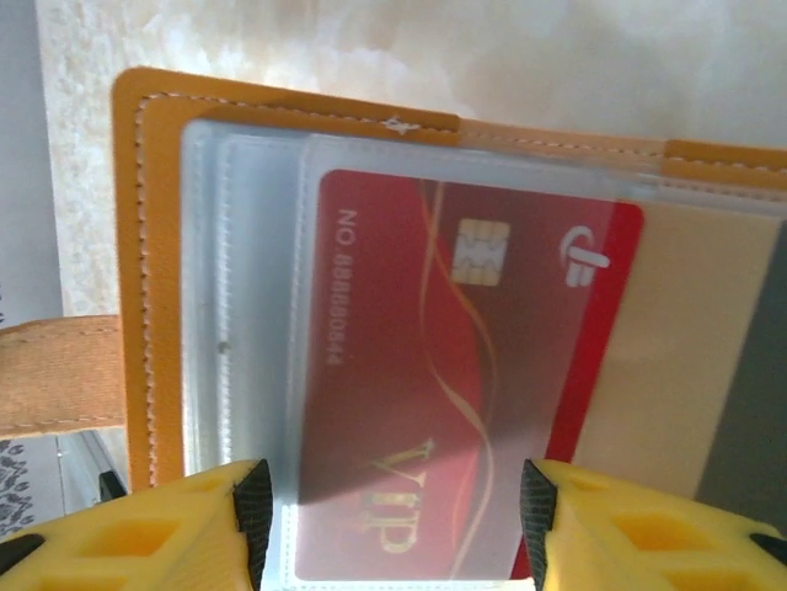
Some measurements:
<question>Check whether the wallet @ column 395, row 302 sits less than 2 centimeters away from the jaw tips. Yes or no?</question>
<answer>No.</answer>
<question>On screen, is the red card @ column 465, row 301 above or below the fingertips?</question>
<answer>Above.</answer>
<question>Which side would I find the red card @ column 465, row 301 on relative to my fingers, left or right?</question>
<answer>Right.</answer>
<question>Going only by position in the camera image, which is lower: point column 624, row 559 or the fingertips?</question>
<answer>Point column 624, row 559.</answer>
